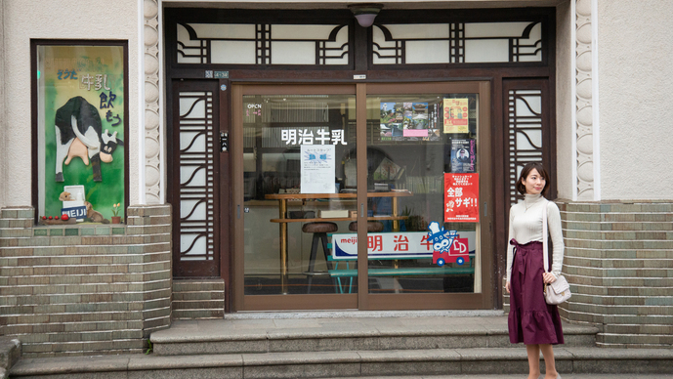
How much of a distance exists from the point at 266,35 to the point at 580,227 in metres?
3.98

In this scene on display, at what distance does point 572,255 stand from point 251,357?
3.45 m

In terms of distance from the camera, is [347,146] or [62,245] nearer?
[62,245]

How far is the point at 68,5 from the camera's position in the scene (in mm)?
6569

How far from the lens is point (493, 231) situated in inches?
305

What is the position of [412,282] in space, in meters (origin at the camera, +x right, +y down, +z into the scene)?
(0.88, 1.08, 7.78)

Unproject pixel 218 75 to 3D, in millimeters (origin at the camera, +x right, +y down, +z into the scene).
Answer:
(-1319, -1270, 7505)

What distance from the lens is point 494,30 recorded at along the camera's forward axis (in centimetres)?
769

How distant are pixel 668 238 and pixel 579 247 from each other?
0.86 m

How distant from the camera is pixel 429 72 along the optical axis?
7.65 m

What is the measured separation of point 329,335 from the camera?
6593mm

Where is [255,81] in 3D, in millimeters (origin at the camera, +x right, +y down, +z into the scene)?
(-910, -1212, 7549)

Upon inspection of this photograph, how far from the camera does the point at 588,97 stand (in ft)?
22.8

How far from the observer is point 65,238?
6534mm

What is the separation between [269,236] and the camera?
7.72 m

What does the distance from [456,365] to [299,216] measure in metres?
2.47

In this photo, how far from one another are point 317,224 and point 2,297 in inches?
131

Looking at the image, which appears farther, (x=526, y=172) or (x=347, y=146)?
(x=347, y=146)

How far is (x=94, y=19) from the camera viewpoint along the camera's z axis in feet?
21.6

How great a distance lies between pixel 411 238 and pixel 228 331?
240cm
